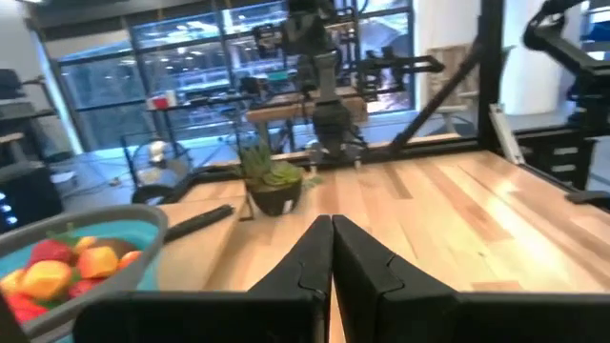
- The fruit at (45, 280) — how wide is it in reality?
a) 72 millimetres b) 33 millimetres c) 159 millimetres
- b
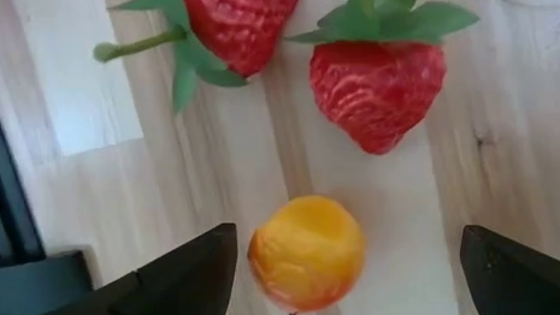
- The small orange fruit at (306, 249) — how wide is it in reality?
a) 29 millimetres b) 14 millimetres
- a
